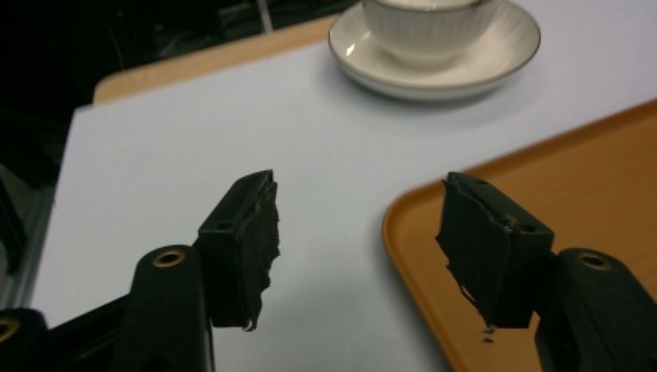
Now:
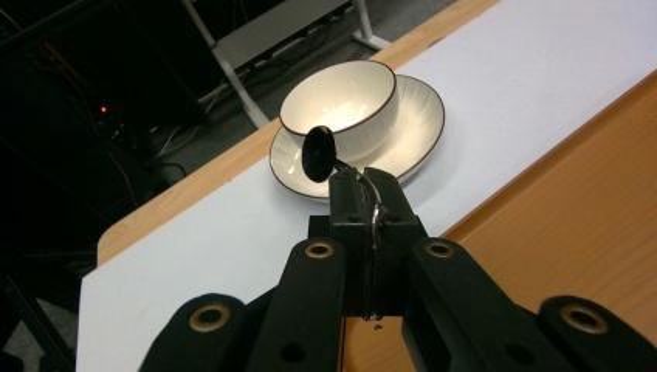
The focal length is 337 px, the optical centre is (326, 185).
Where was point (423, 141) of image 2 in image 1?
[507, 61]
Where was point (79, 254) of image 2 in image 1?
[52, 127]
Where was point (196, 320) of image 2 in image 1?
on the gripper
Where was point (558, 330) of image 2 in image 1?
on the gripper
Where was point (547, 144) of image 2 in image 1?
[643, 101]
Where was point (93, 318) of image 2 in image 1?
[83, 151]
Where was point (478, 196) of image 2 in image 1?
[556, 130]
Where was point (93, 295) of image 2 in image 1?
[86, 130]
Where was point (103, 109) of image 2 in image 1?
out of view
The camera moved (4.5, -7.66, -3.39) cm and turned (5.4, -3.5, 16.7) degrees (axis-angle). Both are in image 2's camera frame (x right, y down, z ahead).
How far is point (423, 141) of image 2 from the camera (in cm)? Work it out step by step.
Match in image 1: (507, 61)
Lens distortion: small
With the camera's turn undone = (507, 61) rotated by (-5.4, 3.5, -16.7) degrees = (488, 43)
Disparity in y = 43 - 141 = -98 px
Pixels from centre = 43 - 185 = -142 px
Depth = (focal length * move down - pixels from centre * move ahead) / disparity = (337 * (-7.66) - (-142) * (-3.39)) / (-98) = (-2581.42 - 481.38) / (-98) = -3062.8 / (-98) = 31.3 cm
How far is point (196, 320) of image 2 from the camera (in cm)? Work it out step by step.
Match in image 1: it moves with the camera, so can't triangulate
Estimated depth ≈ 5.7 cm
